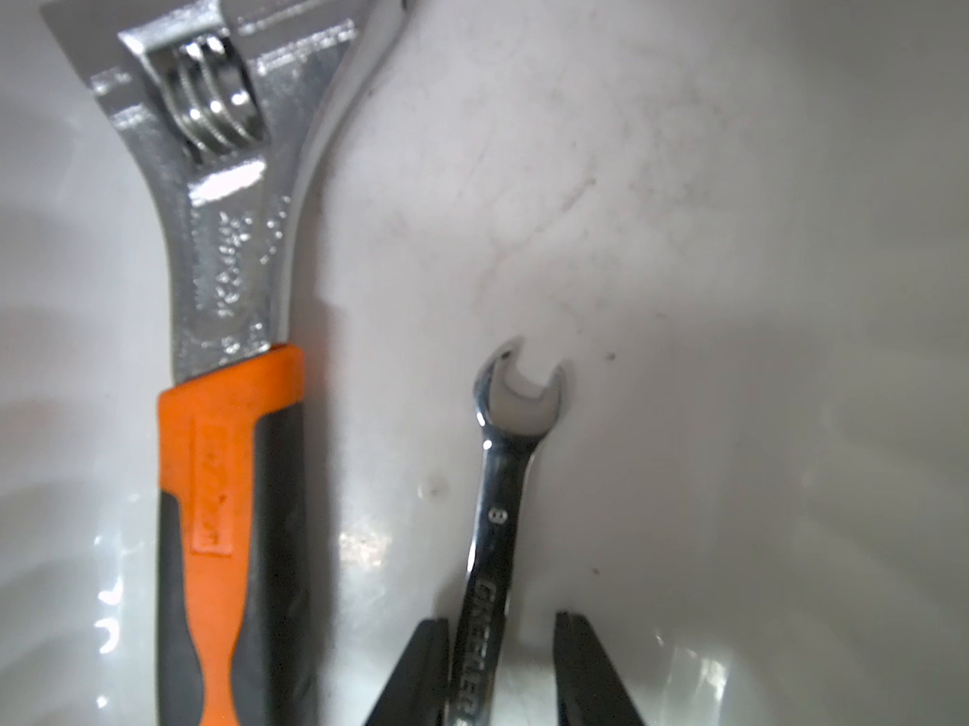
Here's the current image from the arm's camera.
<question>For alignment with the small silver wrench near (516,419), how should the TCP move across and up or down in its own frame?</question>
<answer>0.003 metres right / 0.044 metres up</answer>
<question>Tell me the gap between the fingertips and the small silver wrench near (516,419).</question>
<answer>0.045 metres</answer>
